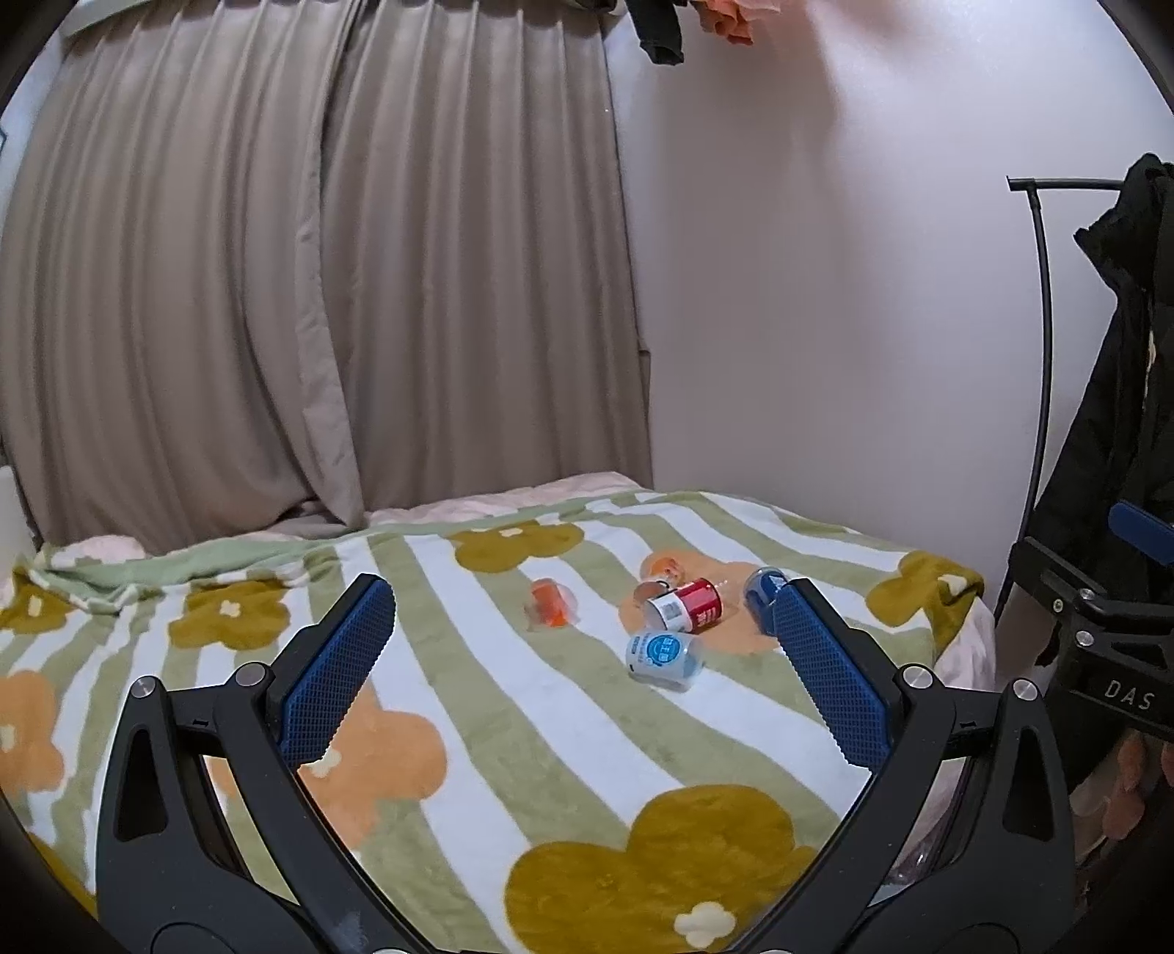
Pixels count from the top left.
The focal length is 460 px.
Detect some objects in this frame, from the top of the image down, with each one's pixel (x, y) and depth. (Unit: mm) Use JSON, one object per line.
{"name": "grey curtain", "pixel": [480, 300], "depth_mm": 1183}
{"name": "blue can", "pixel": [763, 586], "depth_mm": 531}
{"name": "red and white can", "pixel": [694, 606], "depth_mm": 535}
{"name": "clear jar with blue label", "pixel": [673, 660], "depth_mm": 431}

